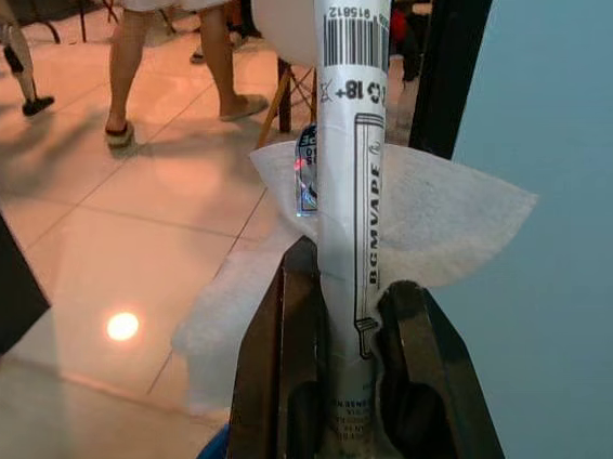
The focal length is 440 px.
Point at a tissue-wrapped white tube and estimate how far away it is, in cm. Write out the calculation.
Location: (352, 1)
Edge pixels: (318, 198), (379, 198)
Size in pixels = 379 − 318 = 61 px
Actual size ≈ 1.1 cm
Depth = focal length × actual size / size in pixels = 440 × 1.1 / 61 = 7.9 cm
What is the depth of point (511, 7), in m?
0.280
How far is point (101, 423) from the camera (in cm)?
85.0
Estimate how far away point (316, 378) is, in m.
0.067
